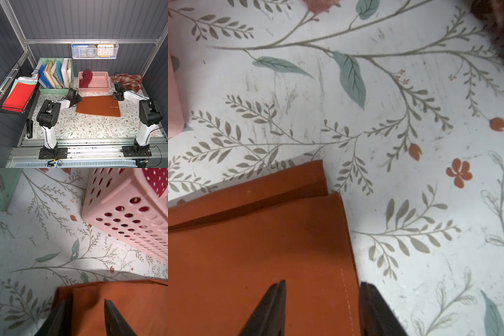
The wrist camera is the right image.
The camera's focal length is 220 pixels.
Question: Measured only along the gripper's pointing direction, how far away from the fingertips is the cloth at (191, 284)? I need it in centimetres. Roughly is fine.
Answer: 4

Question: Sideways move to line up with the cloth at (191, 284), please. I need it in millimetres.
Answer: 90 to the left

